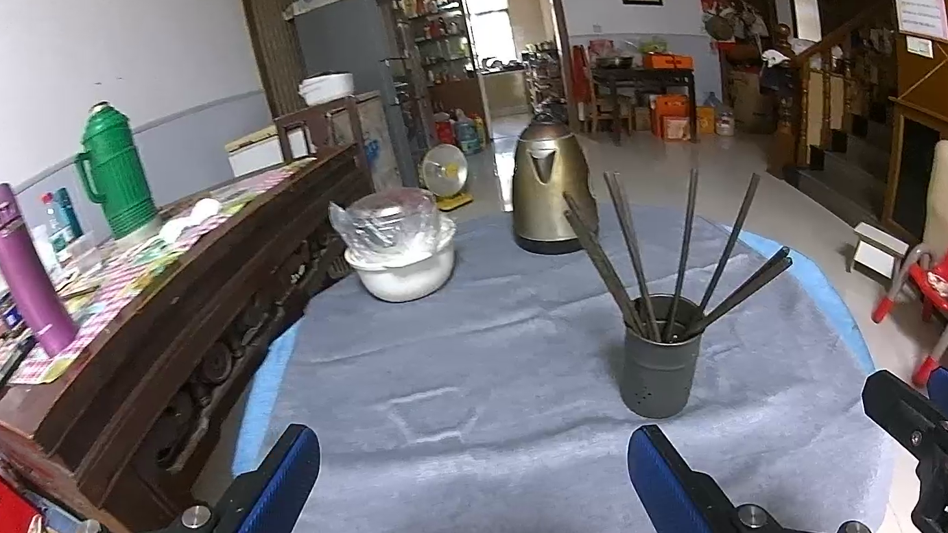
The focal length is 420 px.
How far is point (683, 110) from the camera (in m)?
3.455
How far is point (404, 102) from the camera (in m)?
2.898
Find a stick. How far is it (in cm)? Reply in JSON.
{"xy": [648, 306], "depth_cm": 36.6}
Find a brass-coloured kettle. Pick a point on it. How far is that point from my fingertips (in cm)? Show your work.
Where the fingertips would meet: pixel (469, 424), depth ≈ 13.1 cm
Brass-coloured kettle: pixel (549, 164), depth ≈ 62.9 cm
Ahead = object depth − fingertip depth = 62.9 − 13.1 = 49.8 cm
Right of the fingertips ≈ 12.5 cm
Down from the fingertips ≈ -27.2 cm
Straight-line distance = √(ahead² + right² + down²) = √(49.8² + 12.5² + (-27.2)²) = 58.1 cm
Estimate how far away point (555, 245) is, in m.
0.694
